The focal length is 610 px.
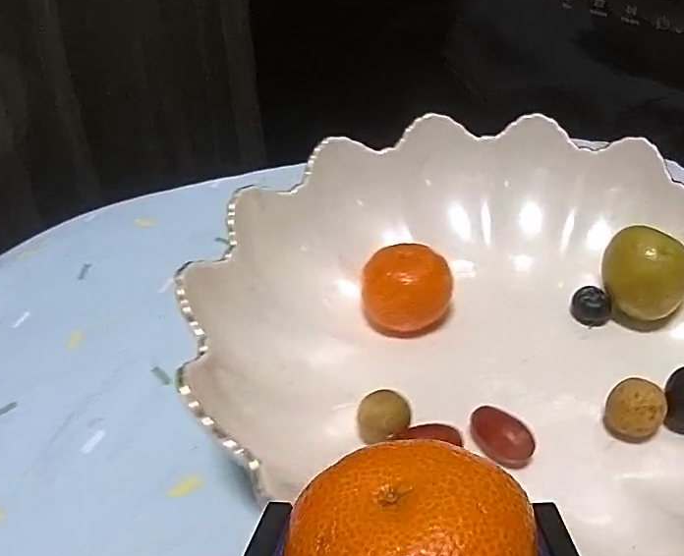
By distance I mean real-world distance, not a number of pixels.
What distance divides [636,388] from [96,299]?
297mm

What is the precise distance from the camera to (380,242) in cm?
33.0

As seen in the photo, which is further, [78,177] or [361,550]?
[78,177]

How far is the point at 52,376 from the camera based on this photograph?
0.298 m

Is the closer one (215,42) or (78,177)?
(78,177)

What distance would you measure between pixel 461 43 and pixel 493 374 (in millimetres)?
380

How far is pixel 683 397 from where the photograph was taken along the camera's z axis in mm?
225

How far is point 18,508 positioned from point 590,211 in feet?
1.101

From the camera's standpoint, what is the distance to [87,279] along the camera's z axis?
362 mm

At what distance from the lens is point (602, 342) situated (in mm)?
280

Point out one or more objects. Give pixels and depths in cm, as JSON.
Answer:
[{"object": "small orange mandarin", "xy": [406, 288], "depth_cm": 28.1}, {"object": "dark blue berry", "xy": [590, 305], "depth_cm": 28.5}, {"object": "pale blue speckled cloth", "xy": [25, 443], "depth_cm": 26.3}, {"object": "green round fruit", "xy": [647, 273], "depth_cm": 26.5}]

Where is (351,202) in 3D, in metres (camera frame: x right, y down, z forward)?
(0.005, -0.041, 0.328)

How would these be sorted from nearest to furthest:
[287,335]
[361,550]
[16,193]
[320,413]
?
[361,550] → [320,413] → [287,335] → [16,193]

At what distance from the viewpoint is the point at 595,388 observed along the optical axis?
259 millimetres

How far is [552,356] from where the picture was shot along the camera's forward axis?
0.277 m

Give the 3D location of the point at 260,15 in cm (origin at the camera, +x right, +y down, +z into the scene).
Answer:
(-9.7, -30.3, 64.7)

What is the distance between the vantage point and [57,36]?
50.6 centimetres

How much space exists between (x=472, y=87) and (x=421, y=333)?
34.9cm
